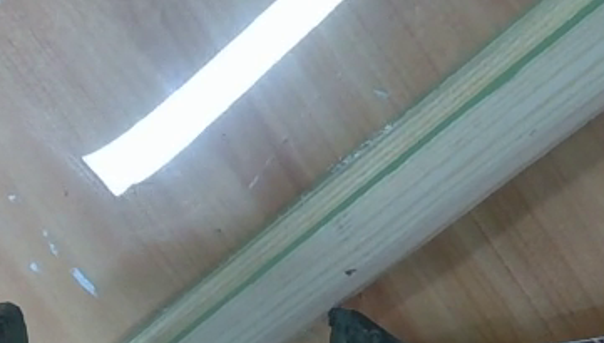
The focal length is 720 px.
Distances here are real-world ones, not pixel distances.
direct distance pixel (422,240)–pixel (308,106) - 37 mm
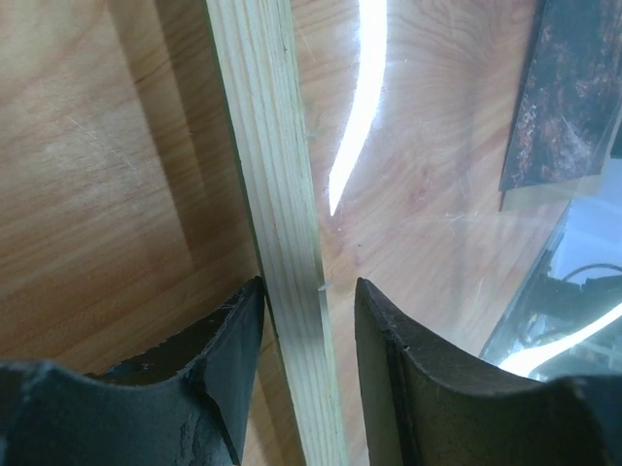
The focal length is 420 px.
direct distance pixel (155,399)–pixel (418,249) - 237 mm
